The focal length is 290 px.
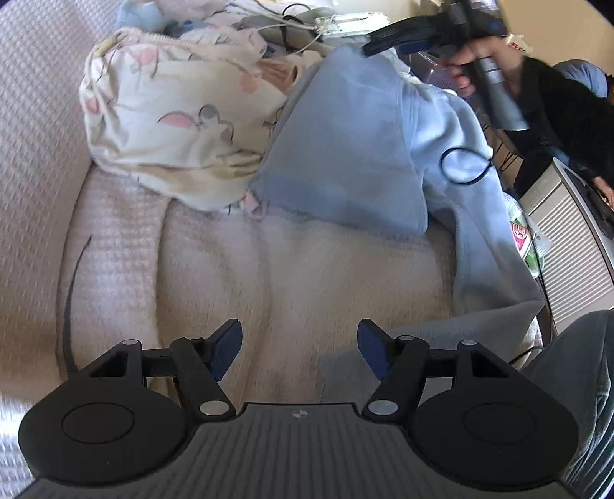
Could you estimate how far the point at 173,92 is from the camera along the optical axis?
217mm

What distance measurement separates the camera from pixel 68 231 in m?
0.173

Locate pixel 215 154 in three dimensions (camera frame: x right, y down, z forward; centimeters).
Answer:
(-7.9, -9.8, 25.4)

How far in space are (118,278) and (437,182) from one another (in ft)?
1.141

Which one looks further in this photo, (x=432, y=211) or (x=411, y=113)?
(x=411, y=113)

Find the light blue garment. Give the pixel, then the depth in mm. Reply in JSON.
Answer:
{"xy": [345, 154], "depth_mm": 263}

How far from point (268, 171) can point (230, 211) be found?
50mm

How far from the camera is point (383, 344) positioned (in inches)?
3.87

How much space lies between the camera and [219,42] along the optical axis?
0.793ft

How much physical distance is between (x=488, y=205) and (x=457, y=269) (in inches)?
5.07

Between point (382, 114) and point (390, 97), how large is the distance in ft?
0.135

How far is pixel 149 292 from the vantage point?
179 mm

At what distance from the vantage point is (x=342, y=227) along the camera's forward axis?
0.271 meters

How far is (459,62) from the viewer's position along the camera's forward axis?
20.1 centimetres

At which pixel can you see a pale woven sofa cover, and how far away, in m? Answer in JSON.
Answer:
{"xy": [269, 276], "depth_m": 0.242}

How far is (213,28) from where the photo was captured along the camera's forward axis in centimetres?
24.0

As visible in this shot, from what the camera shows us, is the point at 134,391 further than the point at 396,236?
No

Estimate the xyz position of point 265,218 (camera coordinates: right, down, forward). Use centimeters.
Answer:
(-3.0, -3.6, 26.6)

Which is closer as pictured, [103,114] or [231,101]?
[103,114]

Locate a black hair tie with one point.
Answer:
(464,165)
